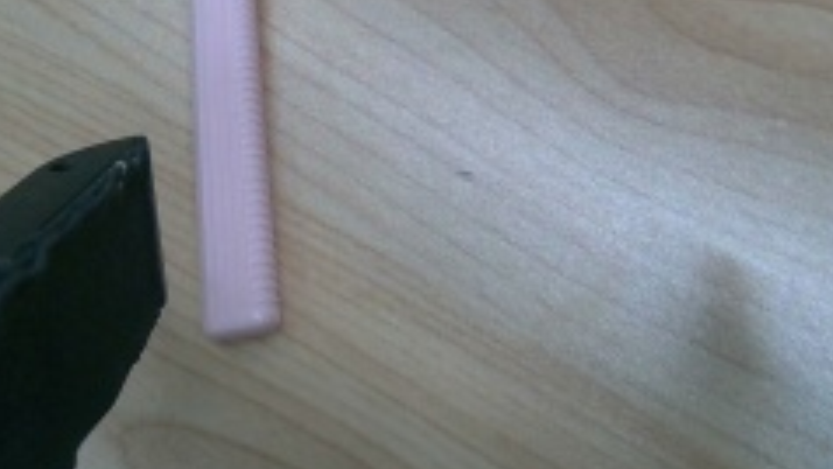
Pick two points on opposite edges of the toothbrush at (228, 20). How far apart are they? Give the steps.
Physical size ≈ 1.2 cm
Edge pixels: (194, 22), (257, 19)
Apparent size = √((257 - 194)² + (22 - 19)²) = 63 px
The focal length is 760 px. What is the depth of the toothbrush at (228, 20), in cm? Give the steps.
Depth = focal length × physical size / apparent size = 760 × 1.2 / 63 = 14.5 cm
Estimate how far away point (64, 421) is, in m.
0.067
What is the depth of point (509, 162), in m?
0.135
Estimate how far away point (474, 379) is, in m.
0.124
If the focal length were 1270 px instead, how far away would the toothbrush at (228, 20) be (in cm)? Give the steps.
Depth = focal length × physical size / apparent size = 1270 × 1.2 / 63 = 24.2 cm
